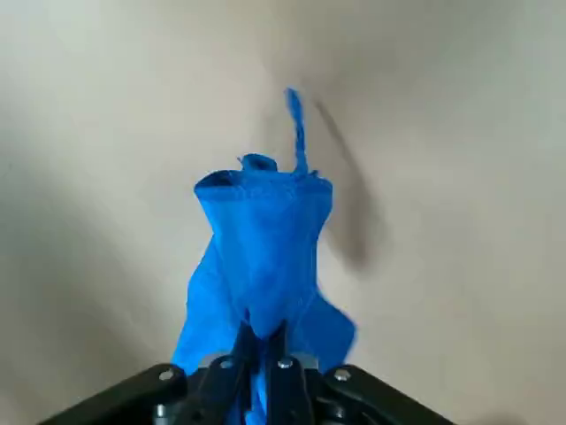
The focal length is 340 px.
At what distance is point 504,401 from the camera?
29.2 centimetres

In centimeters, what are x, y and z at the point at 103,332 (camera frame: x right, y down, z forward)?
(-17.6, 11.5, 33.0)

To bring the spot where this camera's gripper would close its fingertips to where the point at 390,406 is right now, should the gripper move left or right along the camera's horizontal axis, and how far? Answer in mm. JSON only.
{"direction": "right", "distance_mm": 36}

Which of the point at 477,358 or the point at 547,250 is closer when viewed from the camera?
the point at 547,250

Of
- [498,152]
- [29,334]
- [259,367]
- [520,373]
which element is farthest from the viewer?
[29,334]

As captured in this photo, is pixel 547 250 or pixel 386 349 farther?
pixel 386 349

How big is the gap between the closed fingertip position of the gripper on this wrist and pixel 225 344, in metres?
0.019

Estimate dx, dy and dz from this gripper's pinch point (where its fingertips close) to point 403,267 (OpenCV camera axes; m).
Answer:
(0.103, -0.012, 0.115)

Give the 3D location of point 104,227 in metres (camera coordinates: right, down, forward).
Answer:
(-0.156, 0.011, 0.297)

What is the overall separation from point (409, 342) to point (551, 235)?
0.444 feet

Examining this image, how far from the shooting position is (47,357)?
0.350 meters

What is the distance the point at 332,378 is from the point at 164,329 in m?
0.257

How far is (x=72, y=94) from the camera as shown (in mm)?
266

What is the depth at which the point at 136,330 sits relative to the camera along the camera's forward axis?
323 millimetres

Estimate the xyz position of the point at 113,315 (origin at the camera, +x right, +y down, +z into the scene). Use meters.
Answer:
(-0.162, 0.096, 0.323)

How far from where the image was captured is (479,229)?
0.254 metres

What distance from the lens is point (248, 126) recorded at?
255 millimetres

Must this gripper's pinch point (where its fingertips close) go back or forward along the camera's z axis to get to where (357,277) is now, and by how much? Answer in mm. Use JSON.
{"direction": "forward", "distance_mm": 122}

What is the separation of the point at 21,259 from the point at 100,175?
12.5 cm

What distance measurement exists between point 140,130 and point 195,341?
0.604 feet

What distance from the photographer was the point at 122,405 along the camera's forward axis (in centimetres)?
8.9

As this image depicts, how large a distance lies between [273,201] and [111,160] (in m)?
0.206

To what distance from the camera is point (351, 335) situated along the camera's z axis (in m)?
0.162

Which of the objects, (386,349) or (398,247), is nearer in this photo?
(398,247)

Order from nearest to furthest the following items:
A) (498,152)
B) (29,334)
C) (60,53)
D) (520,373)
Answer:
1. (498,152)
2. (60,53)
3. (520,373)
4. (29,334)

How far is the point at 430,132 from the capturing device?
0.787 feet

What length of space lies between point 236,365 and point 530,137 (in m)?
0.243
